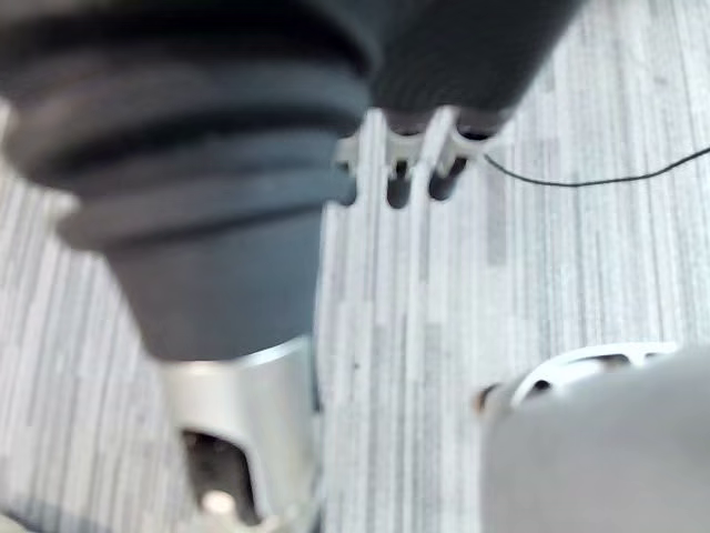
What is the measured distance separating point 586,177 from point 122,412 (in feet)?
3.680

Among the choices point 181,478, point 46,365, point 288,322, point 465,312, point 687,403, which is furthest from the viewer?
point 46,365

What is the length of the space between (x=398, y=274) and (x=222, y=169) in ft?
1.982

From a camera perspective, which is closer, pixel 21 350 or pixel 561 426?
pixel 561 426

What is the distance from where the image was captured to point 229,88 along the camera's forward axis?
4.1 cm

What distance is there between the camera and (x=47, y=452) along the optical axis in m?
0.939

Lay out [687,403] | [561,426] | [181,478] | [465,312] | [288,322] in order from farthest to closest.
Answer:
[181,478]
[465,312]
[561,426]
[687,403]
[288,322]

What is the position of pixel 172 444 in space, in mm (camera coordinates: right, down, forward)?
(-398, 380, 768)

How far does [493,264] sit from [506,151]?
0.213 m

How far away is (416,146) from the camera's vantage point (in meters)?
0.143

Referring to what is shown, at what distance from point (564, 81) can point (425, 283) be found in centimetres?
43.2

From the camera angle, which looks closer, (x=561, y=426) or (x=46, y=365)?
(x=561, y=426)

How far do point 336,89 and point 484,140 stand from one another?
96 mm

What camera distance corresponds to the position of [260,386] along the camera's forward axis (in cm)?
5.8

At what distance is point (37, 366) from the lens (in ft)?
3.352

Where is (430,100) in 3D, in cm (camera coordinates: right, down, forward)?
(1.7, -3.6, 6.8)

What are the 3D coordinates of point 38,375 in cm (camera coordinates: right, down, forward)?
(-93.9, 29.5, 101.4)

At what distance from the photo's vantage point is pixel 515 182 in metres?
0.589

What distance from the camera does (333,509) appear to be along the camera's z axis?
0.585 meters

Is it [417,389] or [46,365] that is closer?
[417,389]

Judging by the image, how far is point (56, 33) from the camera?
0.112 feet

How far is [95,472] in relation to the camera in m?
0.849
